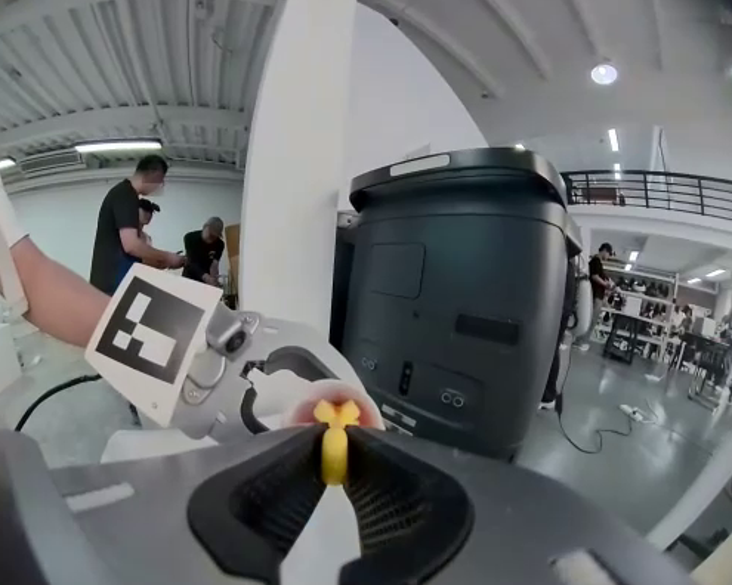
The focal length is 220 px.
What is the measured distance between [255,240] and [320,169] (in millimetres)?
256

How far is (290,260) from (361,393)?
17.77 inches

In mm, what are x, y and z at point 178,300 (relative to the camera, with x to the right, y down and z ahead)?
(-113, 3, 107)

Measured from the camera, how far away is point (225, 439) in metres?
0.12

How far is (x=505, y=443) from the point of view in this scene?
0.38 meters

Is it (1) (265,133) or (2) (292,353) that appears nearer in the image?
(2) (292,353)

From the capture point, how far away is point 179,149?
2165 millimetres

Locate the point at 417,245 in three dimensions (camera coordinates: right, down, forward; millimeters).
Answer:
(113, -102, 486)

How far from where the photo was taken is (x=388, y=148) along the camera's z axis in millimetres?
1808

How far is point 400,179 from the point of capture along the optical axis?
1.469 ft

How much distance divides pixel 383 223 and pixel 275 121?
0.38 metres

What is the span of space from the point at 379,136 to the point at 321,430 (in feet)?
7.11

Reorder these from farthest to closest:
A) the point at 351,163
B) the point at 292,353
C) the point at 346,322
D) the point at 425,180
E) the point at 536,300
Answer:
the point at 351,163, the point at 346,322, the point at 425,180, the point at 536,300, the point at 292,353

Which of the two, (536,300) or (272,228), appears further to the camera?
(272,228)

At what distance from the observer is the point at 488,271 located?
0.40 meters

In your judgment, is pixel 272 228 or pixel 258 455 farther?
pixel 272 228

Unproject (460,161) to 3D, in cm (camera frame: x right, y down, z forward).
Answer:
(16.9, -23.1, 35.9)

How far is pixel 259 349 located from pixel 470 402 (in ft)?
1.41

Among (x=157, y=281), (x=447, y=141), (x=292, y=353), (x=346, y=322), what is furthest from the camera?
(x=447, y=141)

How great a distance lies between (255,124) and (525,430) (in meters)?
0.93

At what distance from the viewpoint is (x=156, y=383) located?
8.5cm

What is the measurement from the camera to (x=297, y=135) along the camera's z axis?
1.635 ft

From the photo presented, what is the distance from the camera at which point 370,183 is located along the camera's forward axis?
0.49 metres
